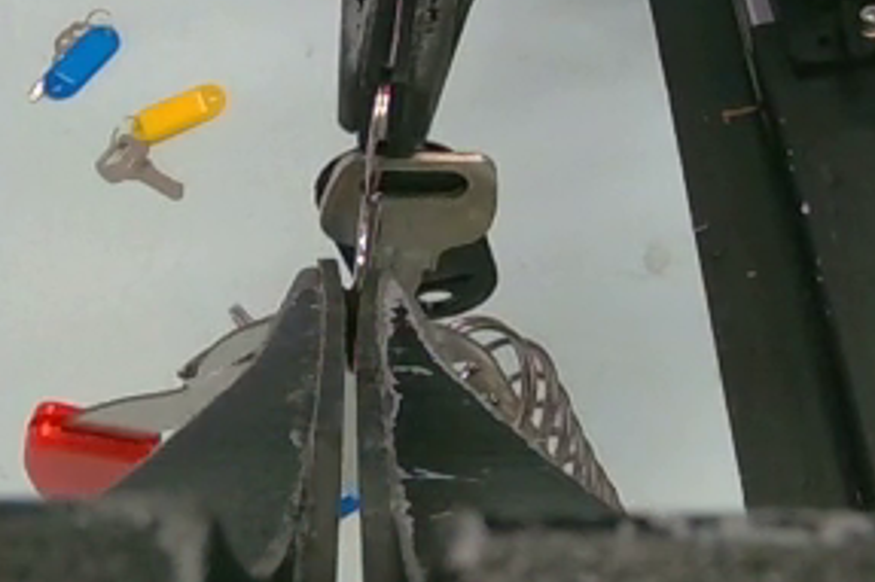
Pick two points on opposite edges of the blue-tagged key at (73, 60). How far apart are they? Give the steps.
True size: about 5.7 cm
Edge pixels: (35, 99), (112, 21)
Size in pixels = sqrt((112 - 35)^2 + (99 - 21)^2) = 110 px
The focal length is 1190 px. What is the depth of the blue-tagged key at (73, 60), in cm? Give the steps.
Distance = focal length * true size / size in pixels = 1190 * 5.7 / 110 = 61.7 cm
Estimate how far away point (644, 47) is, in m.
0.539
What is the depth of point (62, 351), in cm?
51.4
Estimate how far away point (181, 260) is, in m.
0.527
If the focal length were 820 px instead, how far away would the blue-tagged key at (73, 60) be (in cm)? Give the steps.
Distance = focal length * true size / size in pixels = 820 * 5.7 / 110 = 42.5 cm
